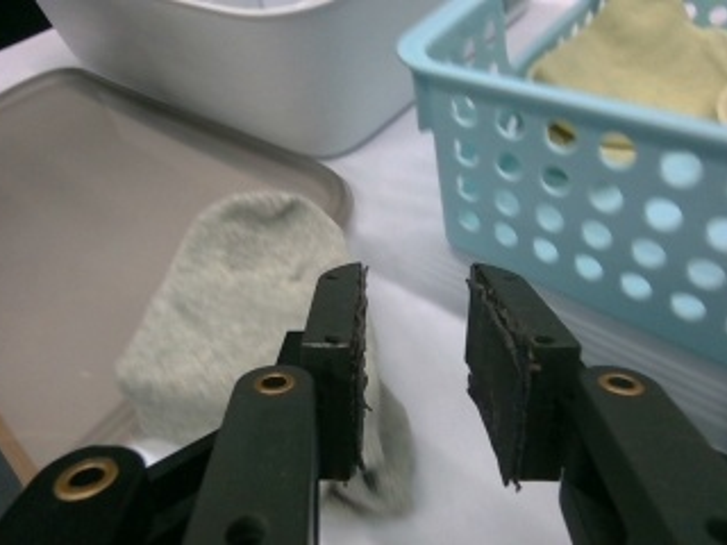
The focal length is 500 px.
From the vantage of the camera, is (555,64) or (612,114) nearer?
(612,114)

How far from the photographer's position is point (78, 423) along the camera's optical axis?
17.7cm

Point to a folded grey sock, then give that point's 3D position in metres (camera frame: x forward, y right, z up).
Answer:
[235, 296], at (0.163, -0.042, -0.008)

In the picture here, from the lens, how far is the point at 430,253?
0.671 ft

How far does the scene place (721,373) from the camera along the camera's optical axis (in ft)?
0.492

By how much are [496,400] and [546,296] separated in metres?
0.106

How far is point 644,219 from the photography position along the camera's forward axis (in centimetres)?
13.1

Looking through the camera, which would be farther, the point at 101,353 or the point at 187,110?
the point at 187,110

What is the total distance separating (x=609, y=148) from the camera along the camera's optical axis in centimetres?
12.6

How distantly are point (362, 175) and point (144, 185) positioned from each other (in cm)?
12.1

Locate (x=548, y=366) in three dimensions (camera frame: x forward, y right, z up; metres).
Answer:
(0.071, 0.027, -0.014)

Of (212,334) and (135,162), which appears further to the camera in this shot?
(135,162)

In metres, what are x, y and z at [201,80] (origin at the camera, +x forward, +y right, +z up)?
(0.269, -0.088, 0.104)

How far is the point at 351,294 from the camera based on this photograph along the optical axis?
0.294ft

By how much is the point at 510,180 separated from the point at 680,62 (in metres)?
0.141

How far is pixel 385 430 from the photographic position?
0.151 meters

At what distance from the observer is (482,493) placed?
0.458ft

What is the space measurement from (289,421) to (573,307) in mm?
141
